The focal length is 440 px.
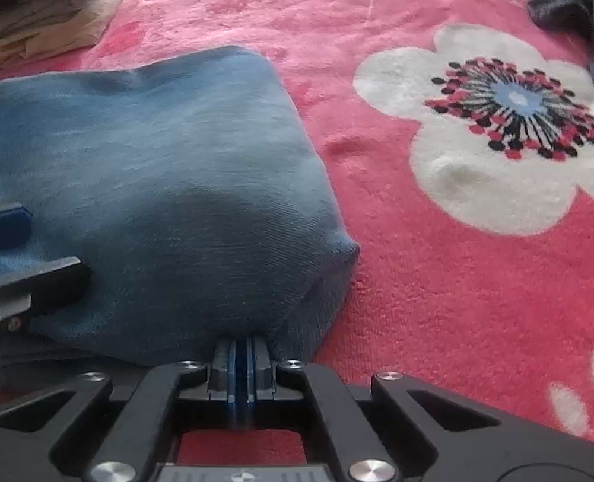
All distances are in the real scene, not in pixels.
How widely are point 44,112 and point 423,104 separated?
227mm

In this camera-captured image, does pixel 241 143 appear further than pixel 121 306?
Yes

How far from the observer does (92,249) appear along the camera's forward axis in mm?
150

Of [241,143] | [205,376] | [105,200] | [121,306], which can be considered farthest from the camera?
[241,143]

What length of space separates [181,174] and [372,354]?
0.329ft

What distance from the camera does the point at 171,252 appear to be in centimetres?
14.8

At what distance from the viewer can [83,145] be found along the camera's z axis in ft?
0.589

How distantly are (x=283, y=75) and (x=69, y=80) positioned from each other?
0.512 feet

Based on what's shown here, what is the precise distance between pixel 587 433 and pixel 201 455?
0.472ft

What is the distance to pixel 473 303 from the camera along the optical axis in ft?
0.569

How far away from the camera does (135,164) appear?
17.6cm

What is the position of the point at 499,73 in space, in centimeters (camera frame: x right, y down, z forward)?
(15.9, -12.7, 29.9)

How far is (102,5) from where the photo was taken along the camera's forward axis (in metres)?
0.407

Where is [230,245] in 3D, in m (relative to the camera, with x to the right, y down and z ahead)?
(-0.022, 0.001, 0.149)

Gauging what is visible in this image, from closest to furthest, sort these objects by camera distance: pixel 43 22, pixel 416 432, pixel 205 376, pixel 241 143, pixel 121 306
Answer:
pixel 416 432, pixel 205 376, pixel 121 306, pixel 241 143, pixel 43 22

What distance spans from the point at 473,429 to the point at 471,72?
0.296 meters

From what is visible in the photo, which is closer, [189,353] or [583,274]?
[189,353]

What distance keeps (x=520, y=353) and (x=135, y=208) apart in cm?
15.9

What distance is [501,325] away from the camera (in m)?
0.165

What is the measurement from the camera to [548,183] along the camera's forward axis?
21.6 centimetres

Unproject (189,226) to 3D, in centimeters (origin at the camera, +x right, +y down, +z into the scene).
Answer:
(-3.8, -0.5, 15.3)

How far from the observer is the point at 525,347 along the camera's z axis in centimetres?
15.8

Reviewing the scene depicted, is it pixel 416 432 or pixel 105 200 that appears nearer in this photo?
pixel 416 432
